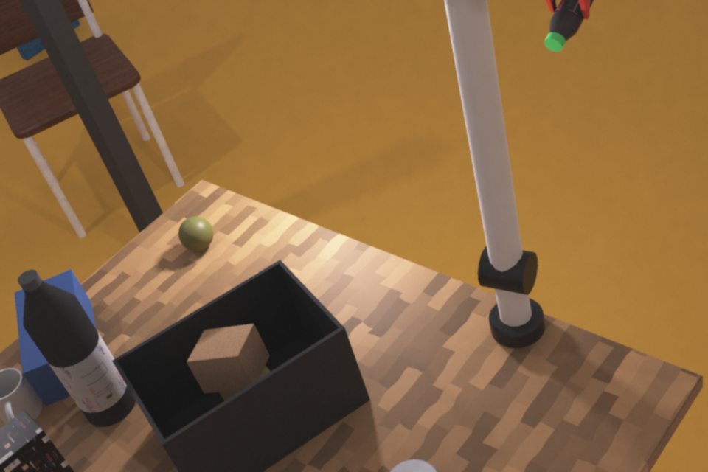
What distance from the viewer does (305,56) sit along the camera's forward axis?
380.0 cm

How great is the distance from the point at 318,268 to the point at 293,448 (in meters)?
0.391

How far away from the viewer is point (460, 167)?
3057mm

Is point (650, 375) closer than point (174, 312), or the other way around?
point (650, 375)

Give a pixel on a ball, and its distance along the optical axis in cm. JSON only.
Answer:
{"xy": [195, 233], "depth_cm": 178.4}

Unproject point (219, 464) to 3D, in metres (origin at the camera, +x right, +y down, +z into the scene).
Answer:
(-0.194, 0.329, 1.355)

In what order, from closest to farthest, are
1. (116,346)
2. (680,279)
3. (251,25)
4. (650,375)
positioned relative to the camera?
(650,375), (116,346), (680,279), (251,25)

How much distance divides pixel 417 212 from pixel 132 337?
1.405 meters

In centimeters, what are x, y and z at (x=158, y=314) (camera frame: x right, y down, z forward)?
(-35.7, 14.4, 172.3)

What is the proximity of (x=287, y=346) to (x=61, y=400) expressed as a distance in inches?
15.87

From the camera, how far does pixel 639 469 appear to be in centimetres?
127.5

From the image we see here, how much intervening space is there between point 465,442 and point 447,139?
1926 millimetres

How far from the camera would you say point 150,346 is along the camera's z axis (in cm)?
143.5

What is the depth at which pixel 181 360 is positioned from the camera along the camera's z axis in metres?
1.481

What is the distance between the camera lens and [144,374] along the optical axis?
1454mm

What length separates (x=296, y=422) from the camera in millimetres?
1400

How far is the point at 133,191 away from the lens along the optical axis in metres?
2.785

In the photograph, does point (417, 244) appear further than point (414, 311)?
Yes
